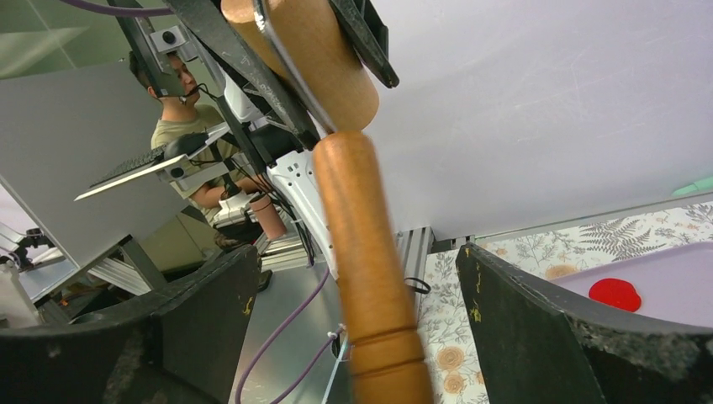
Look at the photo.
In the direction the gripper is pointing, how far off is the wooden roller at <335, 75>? 7.6cm.
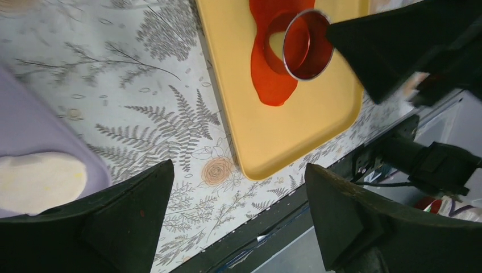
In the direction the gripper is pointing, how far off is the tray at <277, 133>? 13.2cm.
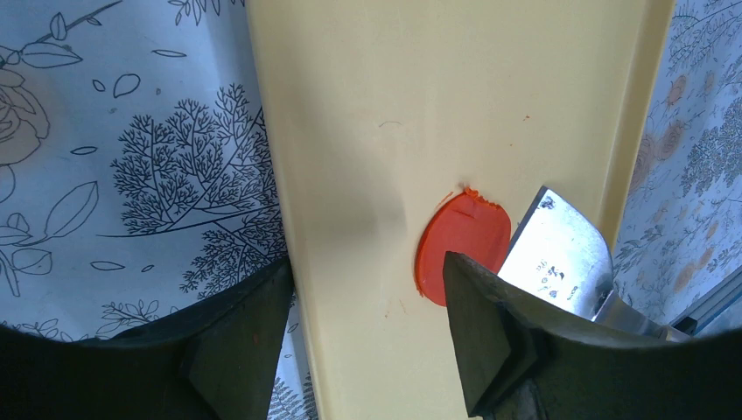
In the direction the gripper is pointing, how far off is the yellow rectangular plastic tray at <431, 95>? 5.5cm.
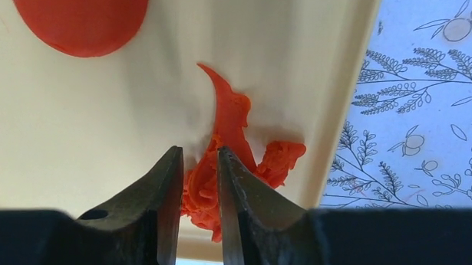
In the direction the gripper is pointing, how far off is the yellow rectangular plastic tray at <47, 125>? 3.1cm.
